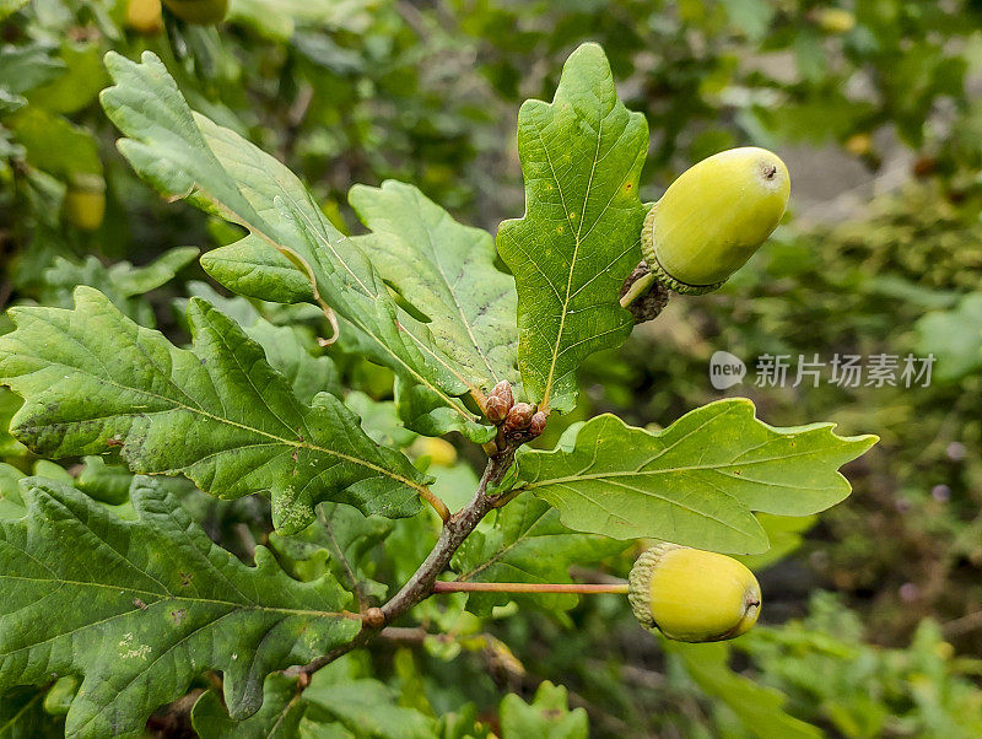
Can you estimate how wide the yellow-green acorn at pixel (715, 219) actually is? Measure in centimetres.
1.5
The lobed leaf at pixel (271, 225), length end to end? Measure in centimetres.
7.7
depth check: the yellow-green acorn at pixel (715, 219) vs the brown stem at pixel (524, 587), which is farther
brown stem
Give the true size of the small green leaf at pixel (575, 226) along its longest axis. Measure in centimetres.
5.4
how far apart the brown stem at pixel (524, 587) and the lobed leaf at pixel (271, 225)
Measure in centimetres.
7.5
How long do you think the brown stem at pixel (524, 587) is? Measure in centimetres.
3.3
